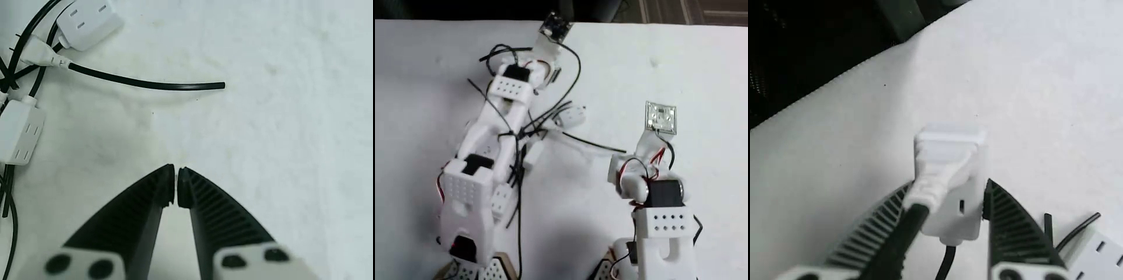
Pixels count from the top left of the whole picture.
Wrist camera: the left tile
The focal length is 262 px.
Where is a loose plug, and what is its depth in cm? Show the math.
Location: (41, 52)
Edges: (24, 46), (57, 66)
Apparent span = √((57 - 24)² + (66 - 46)²) = 39 px
Real span ≈ 3.2 cm
Depth = focal length × real span / apparent span = 262 × 3.2 / 39 = 21.5 cm
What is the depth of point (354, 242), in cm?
19.6
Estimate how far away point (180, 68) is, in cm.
21.6
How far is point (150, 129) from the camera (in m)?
0.22
